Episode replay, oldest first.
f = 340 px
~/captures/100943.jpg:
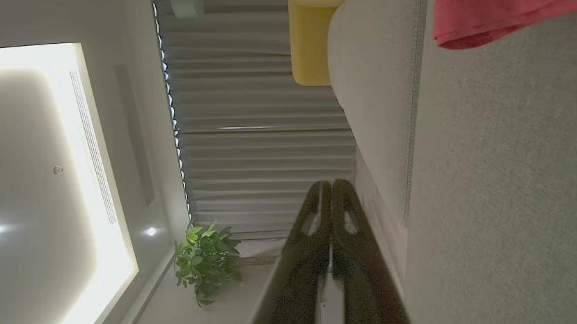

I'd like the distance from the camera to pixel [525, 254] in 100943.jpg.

0.6 feet

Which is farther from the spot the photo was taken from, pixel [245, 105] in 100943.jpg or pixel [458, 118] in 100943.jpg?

pixel [245, 105] in 100943.jpg

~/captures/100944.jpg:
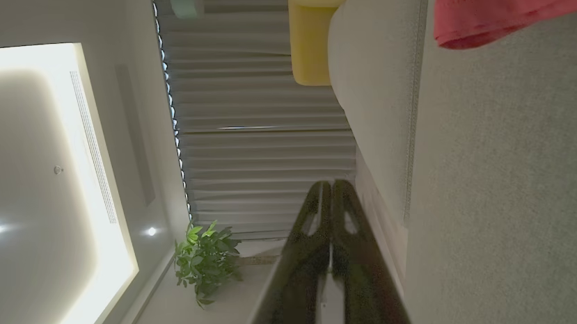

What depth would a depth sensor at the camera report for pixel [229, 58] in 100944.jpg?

11.9 feet

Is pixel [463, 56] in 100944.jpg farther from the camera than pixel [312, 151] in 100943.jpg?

no

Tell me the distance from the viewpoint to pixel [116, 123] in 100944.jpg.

11.2 feet

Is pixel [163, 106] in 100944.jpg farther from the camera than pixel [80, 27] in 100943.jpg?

yes

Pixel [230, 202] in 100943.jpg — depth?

13.9 feet

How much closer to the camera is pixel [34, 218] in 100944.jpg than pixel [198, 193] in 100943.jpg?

5.5 feet

